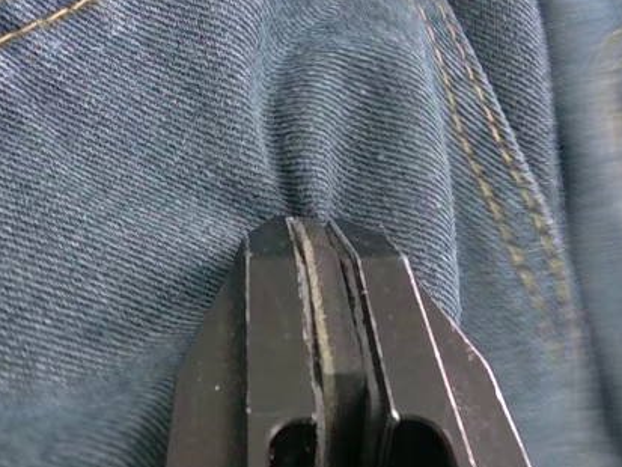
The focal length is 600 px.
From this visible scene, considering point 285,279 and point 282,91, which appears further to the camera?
point 282,91

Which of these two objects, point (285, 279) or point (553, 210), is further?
point (553, 210)

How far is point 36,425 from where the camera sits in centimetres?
6.7

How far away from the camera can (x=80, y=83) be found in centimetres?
8.7

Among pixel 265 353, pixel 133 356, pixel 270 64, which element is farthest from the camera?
pixel 270 64

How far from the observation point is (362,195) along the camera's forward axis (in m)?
0.099

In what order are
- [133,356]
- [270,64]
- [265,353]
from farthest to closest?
[270,64] → [133,356] → [265,353]

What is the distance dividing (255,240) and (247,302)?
0.57 inches

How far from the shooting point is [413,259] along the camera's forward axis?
0.095 metres

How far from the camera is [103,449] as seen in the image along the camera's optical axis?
0.062 metres

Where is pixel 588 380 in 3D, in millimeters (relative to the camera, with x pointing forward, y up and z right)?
(110, -27, 50)

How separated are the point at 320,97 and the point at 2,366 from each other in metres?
0.064

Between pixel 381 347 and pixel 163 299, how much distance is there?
0.124ft

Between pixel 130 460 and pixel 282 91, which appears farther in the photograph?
pixel 282 91

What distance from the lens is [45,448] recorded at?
2.43 inches

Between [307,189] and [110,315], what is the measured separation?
0.120 feet

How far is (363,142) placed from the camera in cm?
10.1

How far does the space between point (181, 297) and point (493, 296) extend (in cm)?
5.5

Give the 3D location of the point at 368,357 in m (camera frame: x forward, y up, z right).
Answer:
(0.063, -0.013, 0.006)

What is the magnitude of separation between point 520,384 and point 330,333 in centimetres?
5.5

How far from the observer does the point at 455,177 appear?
0.108m

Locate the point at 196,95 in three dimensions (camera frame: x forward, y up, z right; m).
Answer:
(0.095, 0.022, -0.019)

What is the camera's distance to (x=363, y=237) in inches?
3.23
